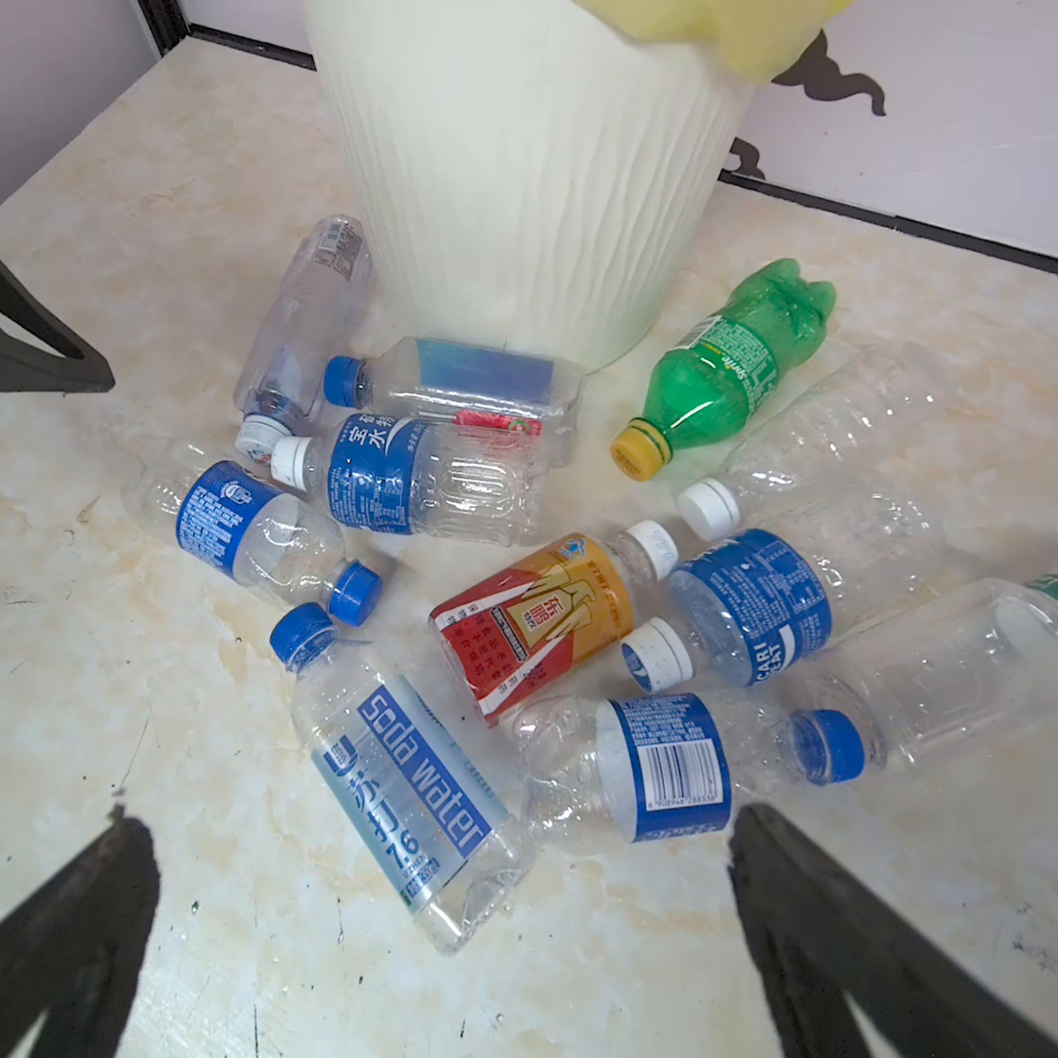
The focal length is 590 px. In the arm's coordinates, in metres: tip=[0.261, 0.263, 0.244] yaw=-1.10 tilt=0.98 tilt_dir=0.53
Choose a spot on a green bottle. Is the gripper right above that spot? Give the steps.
Green bottle: at (733, 358)
Spot straight below the gripper: (475, 851)
Error right in the image ≈ 0.156 m
Error up in the image ≈ 0.230 m
Image right, in the arm's axes = (cos(yaw), sin(yaw)) = (cos(-1.10), sin(-1.10)) = (0.454, -0.891)
Image up, in the arm's axes = (-sin(yaw), cos(yaw)) = (0.891, 0.454)
Move = error right × image right + error up × image up = 0.156 × (0.454, -0.891) + 0.230 × (0.891, 0.454) = (0.276, -0.035) m
Target = tip + move = (0.261, 0.263) + (0.276, -0.035) = (0.537, 0.228) m
Distance to move = √(0.276² + (-0.035)²) = 0.278 m
Lined up (within 0.02 m)? 0.278 ≥ 0.02, so no
